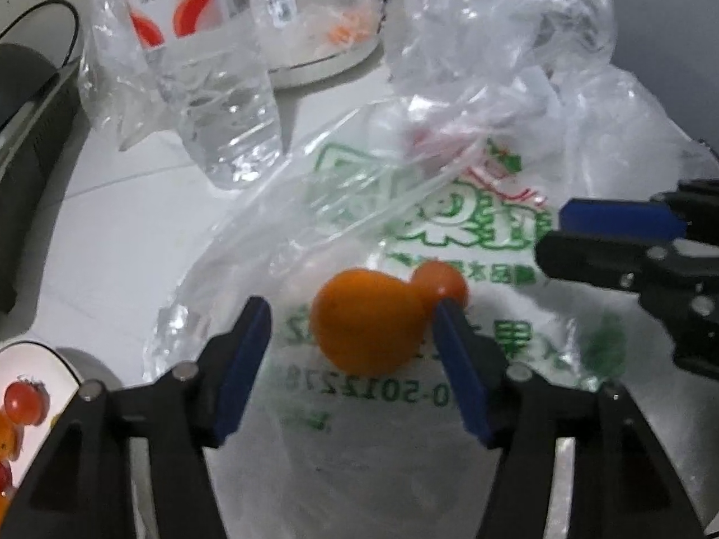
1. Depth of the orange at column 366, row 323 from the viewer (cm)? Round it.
around 11 centimeters
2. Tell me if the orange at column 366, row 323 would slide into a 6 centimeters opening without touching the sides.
yes
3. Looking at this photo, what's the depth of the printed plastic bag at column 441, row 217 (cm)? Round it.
around 19 centimeters
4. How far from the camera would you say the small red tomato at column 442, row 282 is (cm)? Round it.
around 13 centimeters
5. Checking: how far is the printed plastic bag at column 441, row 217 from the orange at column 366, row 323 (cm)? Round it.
around 9 centimeters
